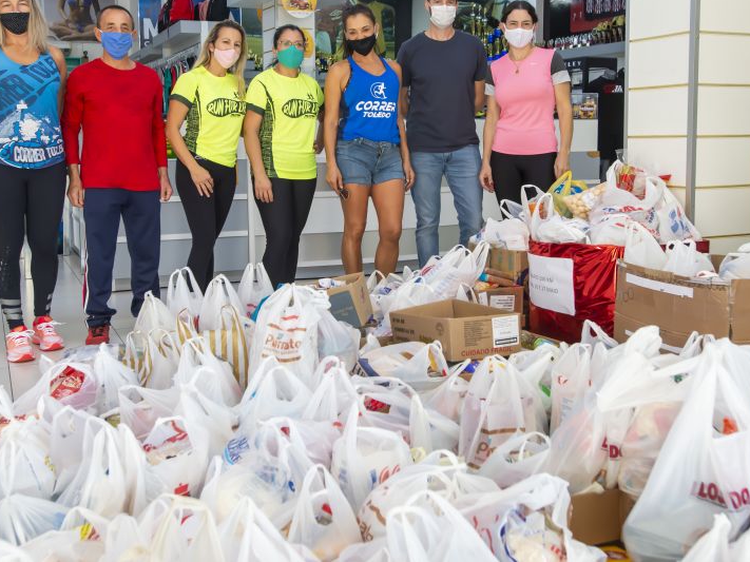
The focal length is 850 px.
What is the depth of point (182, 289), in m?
3.100
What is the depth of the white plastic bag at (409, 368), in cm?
230.5
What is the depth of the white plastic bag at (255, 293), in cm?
319.1
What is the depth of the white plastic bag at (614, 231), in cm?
304.1
